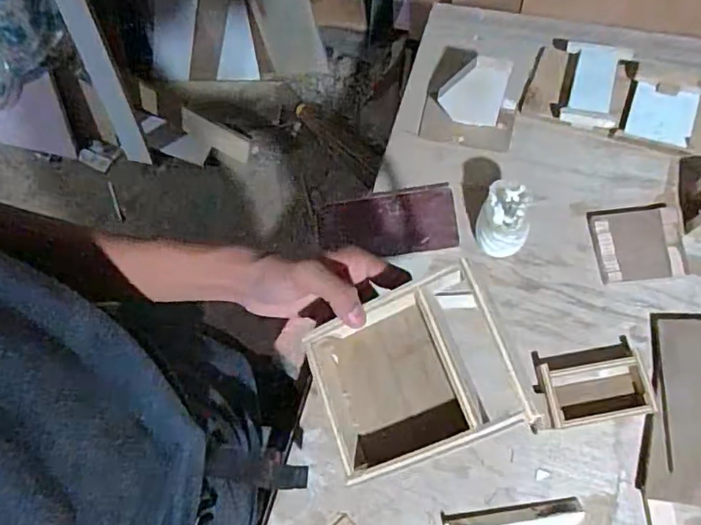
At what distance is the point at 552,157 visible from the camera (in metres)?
0.790

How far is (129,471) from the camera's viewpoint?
35.0cm

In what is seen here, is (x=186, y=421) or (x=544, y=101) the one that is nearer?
(x=186, y=421)

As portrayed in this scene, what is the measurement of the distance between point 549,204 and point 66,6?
1454 millimetres

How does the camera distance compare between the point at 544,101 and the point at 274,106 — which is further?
the point at 274,106

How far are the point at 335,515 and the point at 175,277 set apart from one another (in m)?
0.401

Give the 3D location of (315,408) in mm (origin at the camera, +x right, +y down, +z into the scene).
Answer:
(-47, 195, 757)

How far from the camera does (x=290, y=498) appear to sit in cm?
70.4

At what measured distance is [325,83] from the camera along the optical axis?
5.867 ft

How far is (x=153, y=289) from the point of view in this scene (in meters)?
0.458

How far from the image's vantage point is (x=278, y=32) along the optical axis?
1922 mm

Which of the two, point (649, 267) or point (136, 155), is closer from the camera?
point (649, 267)

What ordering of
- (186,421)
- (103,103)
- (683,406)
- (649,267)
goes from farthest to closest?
(103,103), (649,267), (683,406), (186,421)

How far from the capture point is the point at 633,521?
642 millimetres

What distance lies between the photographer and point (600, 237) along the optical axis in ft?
2.404

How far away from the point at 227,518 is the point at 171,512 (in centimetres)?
9.1

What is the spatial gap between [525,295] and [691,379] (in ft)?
0.686

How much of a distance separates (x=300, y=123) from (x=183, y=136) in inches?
14.40

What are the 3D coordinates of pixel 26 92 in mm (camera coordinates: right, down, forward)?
(-1021, -538, 1791)

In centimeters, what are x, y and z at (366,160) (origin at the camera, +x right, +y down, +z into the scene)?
(4.7, -29.4, 164.3)

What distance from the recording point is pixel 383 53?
5.763 feet

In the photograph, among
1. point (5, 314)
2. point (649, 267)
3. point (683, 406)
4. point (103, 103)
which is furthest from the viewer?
point (103, 103)

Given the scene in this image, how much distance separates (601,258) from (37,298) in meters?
0.645
